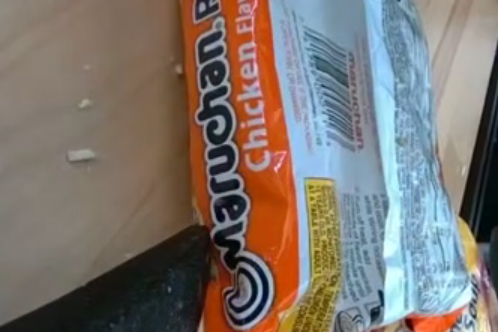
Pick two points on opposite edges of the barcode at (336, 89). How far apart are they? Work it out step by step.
Actual size ≈ 3.0 cm
Opposite edges: (324, 37), (350, 150)
Size in the image = √((350 - 324)² + (150 - 37)²) = 116 px
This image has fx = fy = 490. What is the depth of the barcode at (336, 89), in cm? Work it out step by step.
Distance = focal length × actual size / size in the image = 490 × 3.0 / 116 = 12.7 cm
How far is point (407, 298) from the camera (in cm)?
13.3
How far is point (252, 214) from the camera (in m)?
0.11
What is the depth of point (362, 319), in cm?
12.0
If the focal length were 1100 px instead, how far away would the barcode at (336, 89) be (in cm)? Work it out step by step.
Distance = focal length × actual size / size in the image = 1100 × 3.0 / 116 = 28.4 cm
